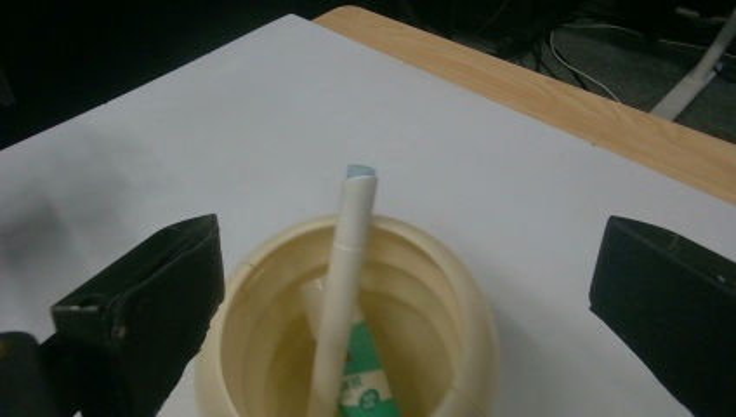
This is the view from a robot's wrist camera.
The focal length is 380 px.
The offset in depth of point [412, 158] relative to the pen at pixel [342, 296] is seventeen centimetres.
Looking through the camera, point [348, 337] is about fifteen centimetres away.
The distance between the lens and point [18, 303] is twenty-five centimetres.
The estimated distance from point [412, 158] to the pen at pixel [342, 296] is nineteen centimetres.
The distance from the camera to point [294, 275] is sixteen centimetres.
The estimated depth of point [262, 101] from the camera is thirty-seven centimetres.
